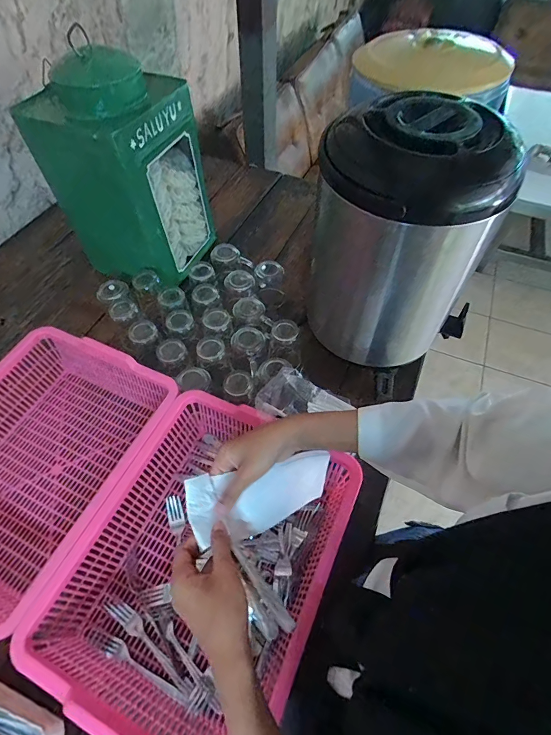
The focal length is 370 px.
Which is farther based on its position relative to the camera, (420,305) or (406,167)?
(420,305)

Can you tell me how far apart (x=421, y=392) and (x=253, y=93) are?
3.941 feet

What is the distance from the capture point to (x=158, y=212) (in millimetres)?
718

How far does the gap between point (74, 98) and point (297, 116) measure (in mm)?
1381

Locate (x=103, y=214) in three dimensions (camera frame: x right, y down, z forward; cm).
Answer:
(-33.9, -30.0, 73.3)

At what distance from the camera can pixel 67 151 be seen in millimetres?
643

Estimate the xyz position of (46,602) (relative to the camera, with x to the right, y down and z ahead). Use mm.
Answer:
(-290, 297, 471)

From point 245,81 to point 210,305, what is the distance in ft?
2.363

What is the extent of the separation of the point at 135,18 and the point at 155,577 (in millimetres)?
1384

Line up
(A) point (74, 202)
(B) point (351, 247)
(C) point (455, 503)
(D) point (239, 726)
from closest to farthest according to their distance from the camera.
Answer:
(D) point (239, 726), (C) point (455, 503), (B) point (351, 247), (A) point (74, 202)

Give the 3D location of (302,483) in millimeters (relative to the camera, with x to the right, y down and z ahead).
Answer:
(34, 148, 477)

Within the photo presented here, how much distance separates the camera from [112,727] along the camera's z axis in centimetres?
37.7

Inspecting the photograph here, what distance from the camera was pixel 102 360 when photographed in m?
0.643

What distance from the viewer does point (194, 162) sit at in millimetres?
780

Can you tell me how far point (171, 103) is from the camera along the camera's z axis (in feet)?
2.160

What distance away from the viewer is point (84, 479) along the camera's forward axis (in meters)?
0.625

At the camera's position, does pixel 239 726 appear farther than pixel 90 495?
No

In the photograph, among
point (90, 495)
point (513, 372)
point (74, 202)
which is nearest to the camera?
point (90, 495)

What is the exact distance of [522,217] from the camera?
1.551 metres

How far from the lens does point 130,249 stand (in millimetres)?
786

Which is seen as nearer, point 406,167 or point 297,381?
point 406,167

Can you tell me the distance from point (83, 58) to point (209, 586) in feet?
2.563

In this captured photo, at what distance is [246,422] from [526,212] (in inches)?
63.12
